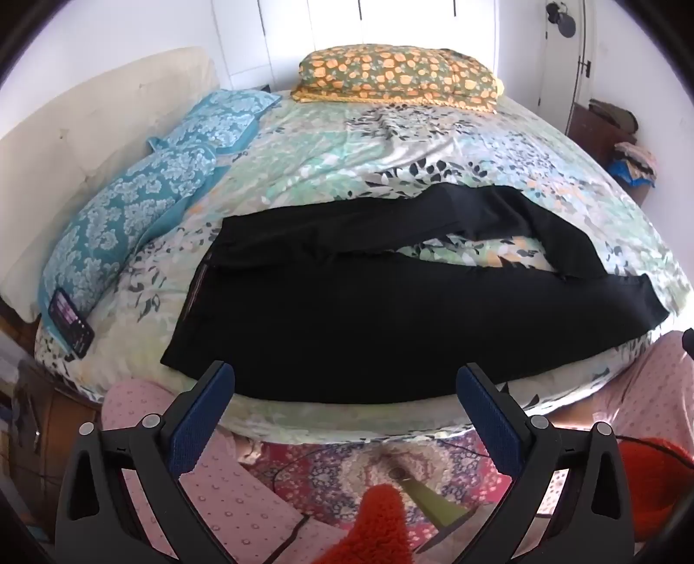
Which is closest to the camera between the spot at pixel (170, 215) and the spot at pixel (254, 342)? the spot at pixel (254, 342)
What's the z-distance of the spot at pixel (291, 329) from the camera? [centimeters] 35.2 cm
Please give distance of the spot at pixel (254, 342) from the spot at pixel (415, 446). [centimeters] 54.0 cm
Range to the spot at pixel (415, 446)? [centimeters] 60.8 cm
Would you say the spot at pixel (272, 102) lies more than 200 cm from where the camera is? no
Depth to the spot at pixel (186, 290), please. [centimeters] 43.8 cm
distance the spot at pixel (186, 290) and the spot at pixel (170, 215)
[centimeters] 26.8 cm
